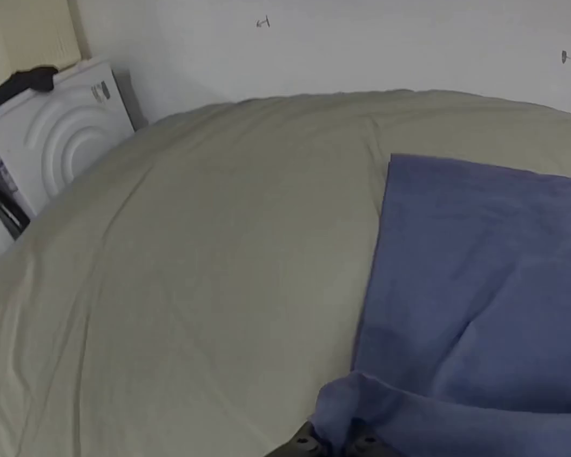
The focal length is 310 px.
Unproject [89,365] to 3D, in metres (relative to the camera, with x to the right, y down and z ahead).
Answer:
(-0.210, 0.129, 0.259)

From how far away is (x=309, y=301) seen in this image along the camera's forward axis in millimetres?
264

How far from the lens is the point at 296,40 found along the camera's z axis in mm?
918

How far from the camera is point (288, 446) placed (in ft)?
0.257

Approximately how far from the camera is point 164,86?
1148mm

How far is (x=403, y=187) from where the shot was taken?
361 mm

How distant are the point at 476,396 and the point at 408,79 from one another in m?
0.977

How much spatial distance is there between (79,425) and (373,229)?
358 mm

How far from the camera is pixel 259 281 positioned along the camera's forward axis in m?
0.298

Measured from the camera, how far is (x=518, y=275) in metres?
0.217

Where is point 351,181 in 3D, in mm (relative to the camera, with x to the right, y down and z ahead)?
(88, -65, 409)

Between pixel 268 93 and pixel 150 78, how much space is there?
52.7 centimetres

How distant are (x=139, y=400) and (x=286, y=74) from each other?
1.041 meters

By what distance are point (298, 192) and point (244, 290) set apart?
173 mm

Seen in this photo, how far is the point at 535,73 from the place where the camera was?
0.697 meters

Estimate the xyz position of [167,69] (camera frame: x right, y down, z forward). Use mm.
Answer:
(-483, -648, 1101)

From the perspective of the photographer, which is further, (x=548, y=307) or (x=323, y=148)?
(x=323, y=148)

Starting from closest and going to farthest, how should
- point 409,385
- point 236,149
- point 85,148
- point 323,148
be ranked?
point 409,385 < point 323,148 < point 236,149 < point 85,148

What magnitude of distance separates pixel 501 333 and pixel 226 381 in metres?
0.220

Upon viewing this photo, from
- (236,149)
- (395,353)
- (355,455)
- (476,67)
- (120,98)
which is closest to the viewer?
(355,455)

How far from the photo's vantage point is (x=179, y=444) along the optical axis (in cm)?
18.2

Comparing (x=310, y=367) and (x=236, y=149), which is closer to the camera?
(x=310, y=367)

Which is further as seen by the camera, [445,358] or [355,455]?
[445,358]
